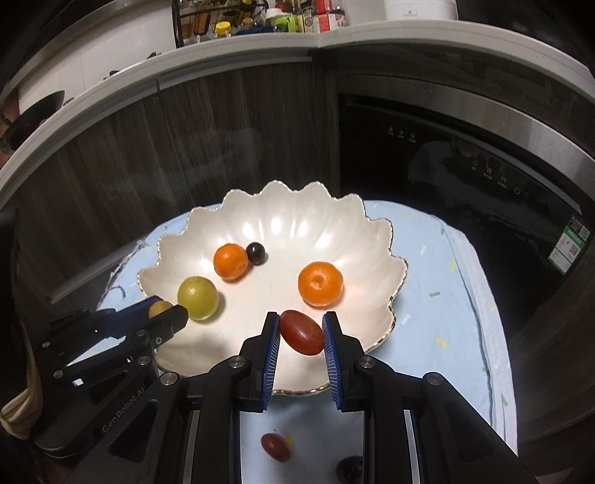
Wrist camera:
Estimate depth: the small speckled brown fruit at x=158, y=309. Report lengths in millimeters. 143 mm
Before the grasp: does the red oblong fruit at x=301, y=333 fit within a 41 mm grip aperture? Yes
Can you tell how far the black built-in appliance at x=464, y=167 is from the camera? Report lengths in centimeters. 28.5 cm
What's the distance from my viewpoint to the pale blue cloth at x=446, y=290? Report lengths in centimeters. 23.4 cm
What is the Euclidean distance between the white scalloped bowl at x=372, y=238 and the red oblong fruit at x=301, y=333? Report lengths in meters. 0.170 m
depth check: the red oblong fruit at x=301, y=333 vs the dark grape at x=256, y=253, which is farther The dark grape
